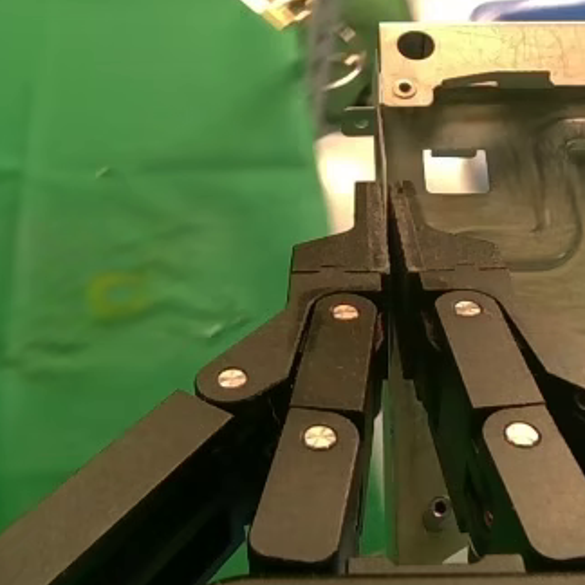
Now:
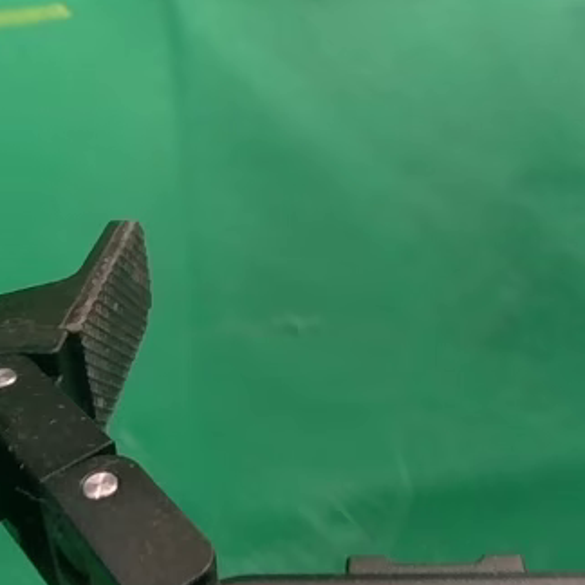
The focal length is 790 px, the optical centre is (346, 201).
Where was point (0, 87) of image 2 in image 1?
out of view
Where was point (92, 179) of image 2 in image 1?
out of view
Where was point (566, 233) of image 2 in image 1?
out of view
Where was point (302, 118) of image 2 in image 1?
out of view
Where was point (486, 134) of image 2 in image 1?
out of view
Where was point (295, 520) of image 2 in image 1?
out of view
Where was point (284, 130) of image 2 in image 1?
out of view
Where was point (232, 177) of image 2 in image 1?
out of view
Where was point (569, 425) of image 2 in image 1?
out of view
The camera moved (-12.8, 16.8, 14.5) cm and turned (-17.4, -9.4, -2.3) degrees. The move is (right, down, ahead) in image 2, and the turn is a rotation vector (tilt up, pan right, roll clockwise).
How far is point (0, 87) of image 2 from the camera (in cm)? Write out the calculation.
In image 1: out of view, so can't triangulate
Estimated depth: about 35.1 cm
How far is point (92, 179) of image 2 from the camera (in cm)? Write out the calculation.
In image 1: out of view, so can't triangulate
Estimated depth: about 33.9 cm
